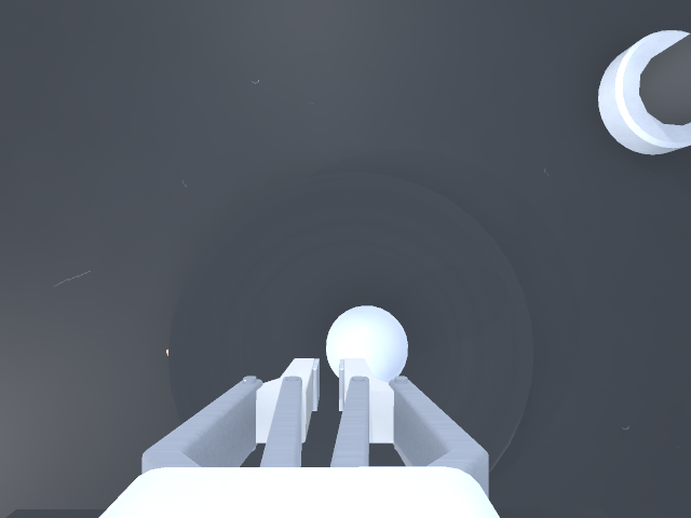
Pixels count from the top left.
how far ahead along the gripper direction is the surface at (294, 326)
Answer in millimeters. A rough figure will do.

111

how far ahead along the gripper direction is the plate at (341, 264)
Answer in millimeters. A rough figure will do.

111

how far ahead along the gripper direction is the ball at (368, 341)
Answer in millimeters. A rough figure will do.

57

